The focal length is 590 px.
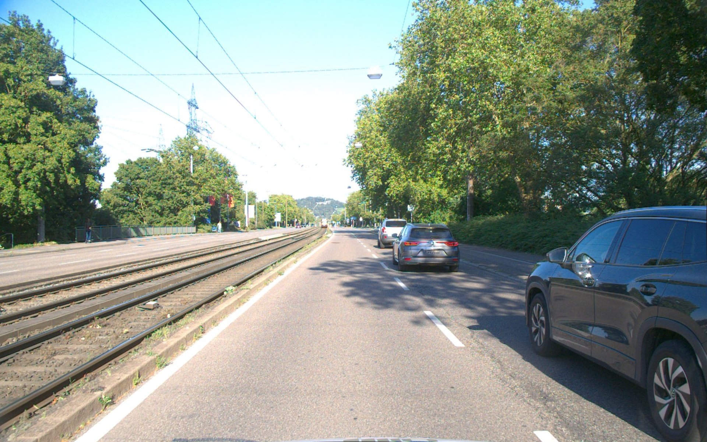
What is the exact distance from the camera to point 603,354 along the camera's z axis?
17.3 ft

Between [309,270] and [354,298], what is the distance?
22.4 ft

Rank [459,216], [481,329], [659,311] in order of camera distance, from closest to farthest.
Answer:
[659,311] → [481,329] → [459,216]

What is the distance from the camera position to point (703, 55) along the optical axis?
1090cm

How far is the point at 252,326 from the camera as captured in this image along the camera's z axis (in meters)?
8.61

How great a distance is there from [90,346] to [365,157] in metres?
68.6

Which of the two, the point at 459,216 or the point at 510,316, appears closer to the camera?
the point at 510,316

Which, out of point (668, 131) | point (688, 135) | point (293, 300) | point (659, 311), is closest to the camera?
point (659, 311)

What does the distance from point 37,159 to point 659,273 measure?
134 feet

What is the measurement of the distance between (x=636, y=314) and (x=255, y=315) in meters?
6.31

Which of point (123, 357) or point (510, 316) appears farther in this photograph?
point (510, 316)

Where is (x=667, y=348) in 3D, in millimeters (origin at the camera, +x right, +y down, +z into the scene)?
(2237, 905, 4312)

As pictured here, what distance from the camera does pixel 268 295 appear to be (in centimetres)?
1204

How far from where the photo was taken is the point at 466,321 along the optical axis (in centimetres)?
921

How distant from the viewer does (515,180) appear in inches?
1427

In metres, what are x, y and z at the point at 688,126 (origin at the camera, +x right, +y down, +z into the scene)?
(11.88, -3.12, 21.44)

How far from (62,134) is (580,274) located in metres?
42.9

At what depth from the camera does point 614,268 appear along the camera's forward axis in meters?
5.22

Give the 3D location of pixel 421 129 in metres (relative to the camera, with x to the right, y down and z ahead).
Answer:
(5.60, -7.60, 53.81)

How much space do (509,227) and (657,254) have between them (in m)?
26.4

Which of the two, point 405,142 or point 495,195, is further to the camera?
point 405,142

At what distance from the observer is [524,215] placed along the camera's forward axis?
35.4 m

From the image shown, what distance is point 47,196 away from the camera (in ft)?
138
